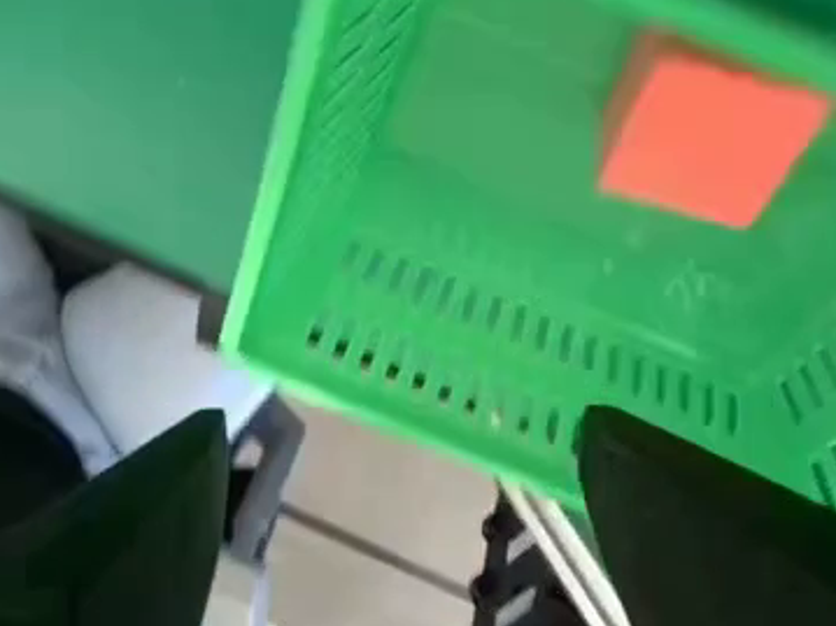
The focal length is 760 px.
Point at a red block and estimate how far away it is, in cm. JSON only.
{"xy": [711, 131], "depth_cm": 15.0}
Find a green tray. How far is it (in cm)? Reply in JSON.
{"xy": [348, 236], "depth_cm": 19.7}
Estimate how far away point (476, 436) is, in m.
0.179
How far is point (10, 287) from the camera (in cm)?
72.5
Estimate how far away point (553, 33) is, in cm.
16.4
